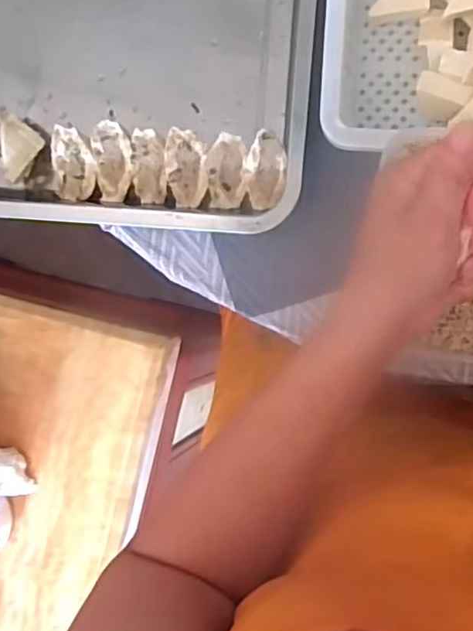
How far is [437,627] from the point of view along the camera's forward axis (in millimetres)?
220

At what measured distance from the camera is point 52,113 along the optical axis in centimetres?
52.4

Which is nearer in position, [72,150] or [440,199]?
[440,199]

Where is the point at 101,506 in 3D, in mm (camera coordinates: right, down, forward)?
(-133, 197, 682)

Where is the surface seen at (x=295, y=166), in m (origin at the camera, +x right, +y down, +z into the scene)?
(0.045, -0.108, 0.421)

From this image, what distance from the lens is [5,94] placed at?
0.532 m

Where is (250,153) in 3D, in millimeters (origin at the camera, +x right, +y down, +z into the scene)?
(13, -123, 444)

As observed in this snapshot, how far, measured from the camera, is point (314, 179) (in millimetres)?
471

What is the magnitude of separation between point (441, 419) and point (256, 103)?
29.0cm

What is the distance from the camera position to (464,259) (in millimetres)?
290

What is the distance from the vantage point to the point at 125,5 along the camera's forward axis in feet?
1.657

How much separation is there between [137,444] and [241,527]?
0.344 meters

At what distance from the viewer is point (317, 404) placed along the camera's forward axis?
0.330 metres

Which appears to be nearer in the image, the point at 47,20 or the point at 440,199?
the point at 440,199

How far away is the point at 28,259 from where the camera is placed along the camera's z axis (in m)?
1.425

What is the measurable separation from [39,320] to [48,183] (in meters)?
0.202

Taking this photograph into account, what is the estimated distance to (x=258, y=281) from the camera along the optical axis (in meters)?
0.495

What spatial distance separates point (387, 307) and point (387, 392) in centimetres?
20.3

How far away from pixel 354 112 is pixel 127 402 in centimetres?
38.3

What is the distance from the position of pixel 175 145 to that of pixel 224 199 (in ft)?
0.178
